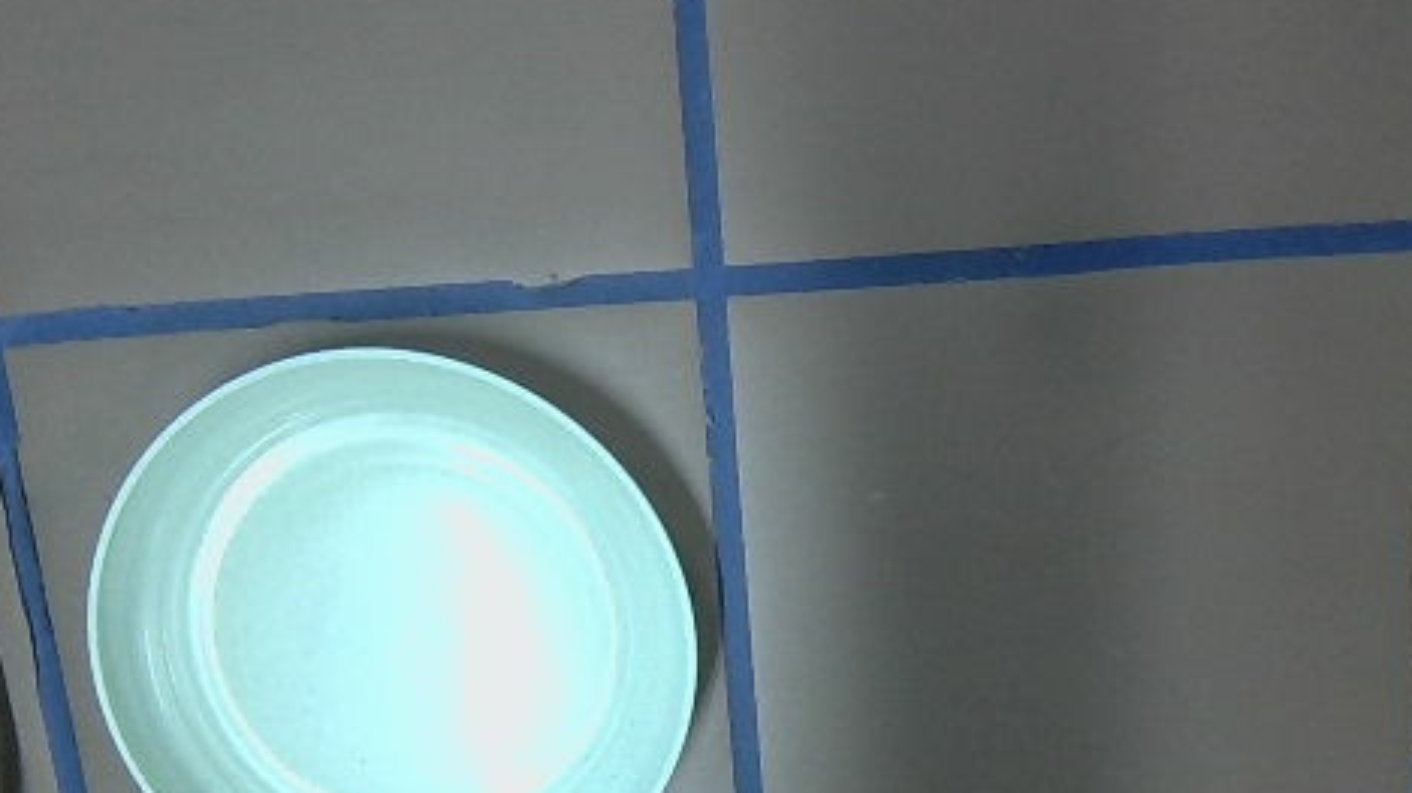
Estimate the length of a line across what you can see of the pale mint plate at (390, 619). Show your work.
Real span: about 19.5 cm
Opposite edges: (94, 679), (685, 592)
Apparent span = sqrt((685 - 94)^2 + (679 - 592)^2) = 597 px
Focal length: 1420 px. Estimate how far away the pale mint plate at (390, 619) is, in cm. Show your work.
Distance = focal length * real span / apparent span = 1420 * 19.5 / 597 = 46.4 cm
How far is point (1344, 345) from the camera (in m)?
0.457
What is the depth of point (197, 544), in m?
0.463
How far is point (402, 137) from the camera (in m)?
0.439
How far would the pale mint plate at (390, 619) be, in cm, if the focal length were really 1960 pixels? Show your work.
Distance = focal length * real span / apparent span = 1960 * 19.5 / 597 = 64.0 cm
